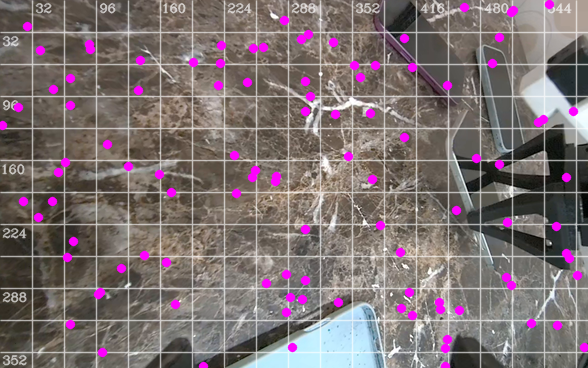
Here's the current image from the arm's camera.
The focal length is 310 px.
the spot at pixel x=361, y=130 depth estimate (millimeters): 278
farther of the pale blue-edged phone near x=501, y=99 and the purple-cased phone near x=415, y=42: pale blue-edged phone
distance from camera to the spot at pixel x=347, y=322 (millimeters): 232
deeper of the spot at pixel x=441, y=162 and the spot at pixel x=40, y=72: spot at pixel x=441, y=162
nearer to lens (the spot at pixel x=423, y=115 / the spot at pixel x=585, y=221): spot at pixel x=585, y=221
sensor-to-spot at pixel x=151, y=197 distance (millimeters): 185
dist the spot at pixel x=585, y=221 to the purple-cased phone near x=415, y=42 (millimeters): 232
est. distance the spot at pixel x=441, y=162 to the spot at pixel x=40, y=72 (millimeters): 340
